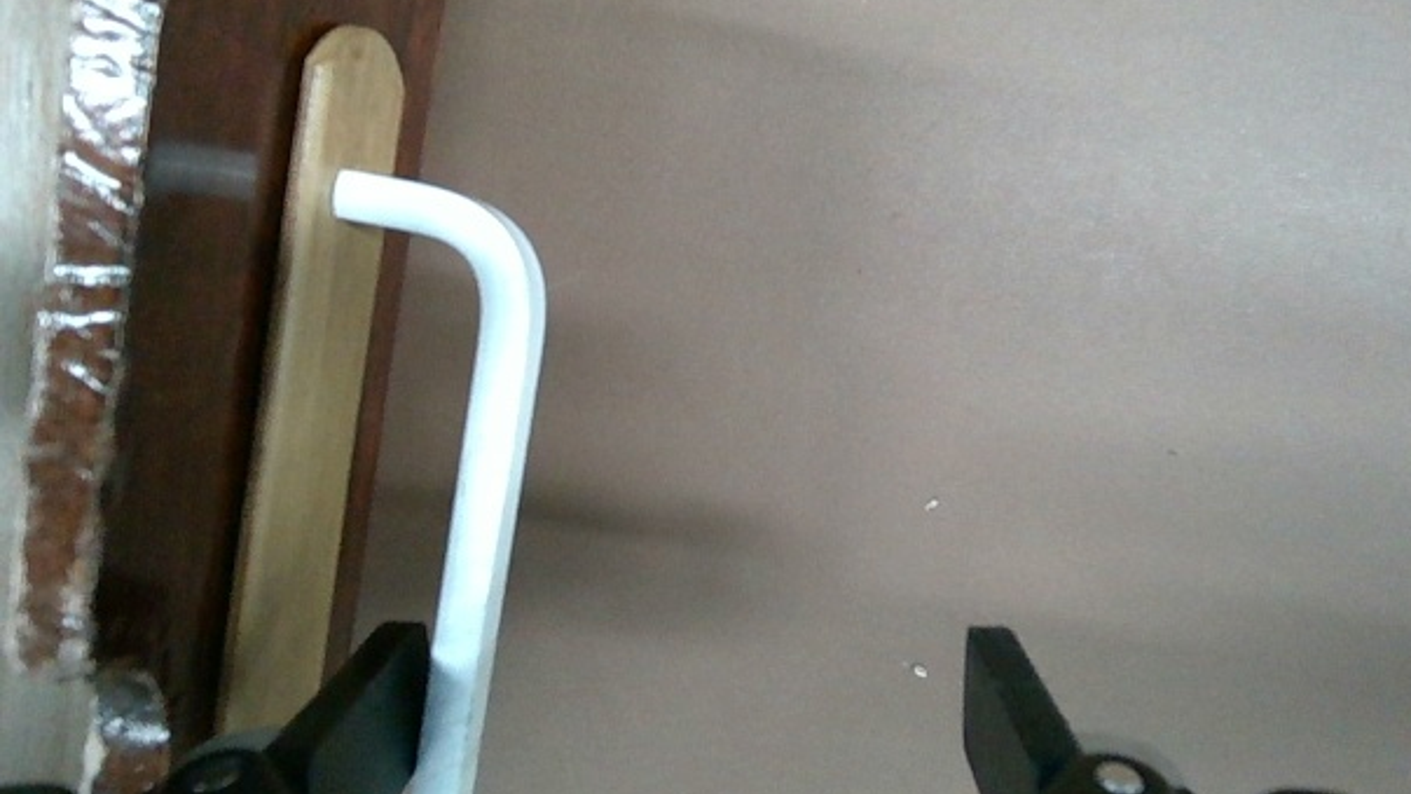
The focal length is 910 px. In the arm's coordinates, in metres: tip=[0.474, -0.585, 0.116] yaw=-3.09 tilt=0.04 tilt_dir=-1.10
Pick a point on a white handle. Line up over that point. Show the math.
White handle: at (497, 249)
Spot straight below the gripper: (731, 506)
Offset right in the image ≈ -0.025 m
Offset up in the image ≈ 0.076 m
Image right, in the arm's axes = (cos(yaw), sin(yaw)) = (cos(-3.09), sin(-3.09)) = (-0.999, -0.052)
Image up, in the arm's axes = (-sin(yaw), cos(yaw)) = (0.052, -0.999)
Move = offset right * image right + offset up * image up = -0.025 * (-0.999, -0.052) + 0.076 * (0.052, -0.999) = (0.029, -0.075) m
New position = tip + move = (0.474, -0.585) + (0.029, -0.075) = (0.503, -0.660) m
Length of the move = sqrt(0.029^2 + (-0.075)^2) = 0.080 m
Lined up already (within 0.02 m)? 0.080 >= 0.02, so no
